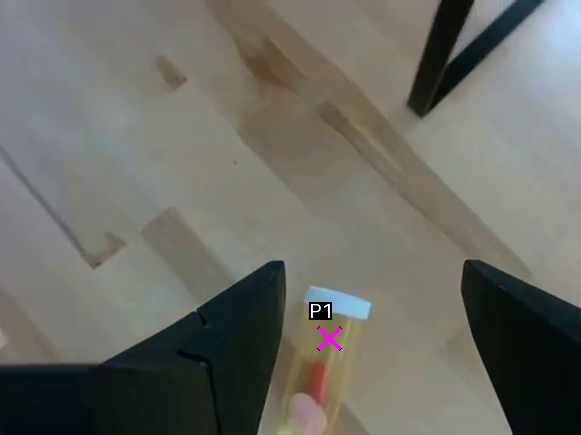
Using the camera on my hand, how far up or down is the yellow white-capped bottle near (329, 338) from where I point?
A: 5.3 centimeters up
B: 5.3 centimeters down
B
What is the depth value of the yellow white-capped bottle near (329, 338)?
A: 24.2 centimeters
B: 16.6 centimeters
B
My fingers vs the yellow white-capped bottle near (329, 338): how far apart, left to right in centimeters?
1.8 centimeters left
